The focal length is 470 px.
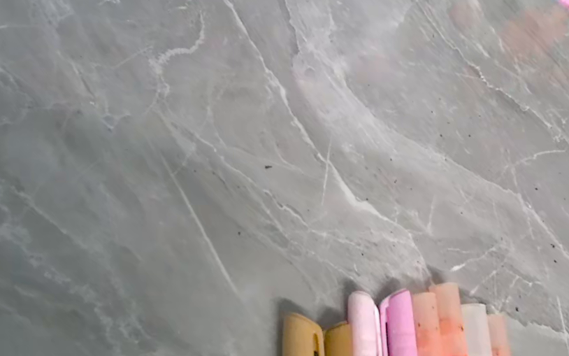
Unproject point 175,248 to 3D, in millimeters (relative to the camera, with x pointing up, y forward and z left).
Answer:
(-27, 203, 43)

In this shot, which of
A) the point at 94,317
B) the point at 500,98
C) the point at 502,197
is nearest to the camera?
the point at 94,317

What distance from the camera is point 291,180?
0.235m

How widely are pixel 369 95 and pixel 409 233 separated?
8.1 cm

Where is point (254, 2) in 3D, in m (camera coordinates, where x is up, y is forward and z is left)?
(0.091, 0.268, 0.014)

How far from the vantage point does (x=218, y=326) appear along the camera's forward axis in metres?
0.197

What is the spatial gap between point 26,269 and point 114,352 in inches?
1.61

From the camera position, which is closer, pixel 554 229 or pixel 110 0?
pixel 110 0

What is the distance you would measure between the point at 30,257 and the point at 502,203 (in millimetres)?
252

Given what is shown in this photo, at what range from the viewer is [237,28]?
0.257m

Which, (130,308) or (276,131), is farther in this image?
(276,131)

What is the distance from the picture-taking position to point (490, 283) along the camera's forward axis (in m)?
0.258

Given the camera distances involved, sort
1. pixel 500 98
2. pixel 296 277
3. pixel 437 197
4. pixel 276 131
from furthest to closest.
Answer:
pixel 500 98 > pixel 437 197 > pixel 276 131 > pixel 296 277

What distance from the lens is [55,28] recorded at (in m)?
0.220

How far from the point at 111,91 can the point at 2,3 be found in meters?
0.052

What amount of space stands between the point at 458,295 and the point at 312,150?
103 mm

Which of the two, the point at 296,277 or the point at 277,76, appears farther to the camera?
the point at 277,76

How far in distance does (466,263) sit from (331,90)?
0.121 metres

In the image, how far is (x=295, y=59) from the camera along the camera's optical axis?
0.866ft

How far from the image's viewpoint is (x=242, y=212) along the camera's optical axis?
8.64 inches

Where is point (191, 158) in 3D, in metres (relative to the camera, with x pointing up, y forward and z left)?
(0.008, 0.220, 0.040)

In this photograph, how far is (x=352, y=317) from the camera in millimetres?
209

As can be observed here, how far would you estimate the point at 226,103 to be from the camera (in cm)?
23.8
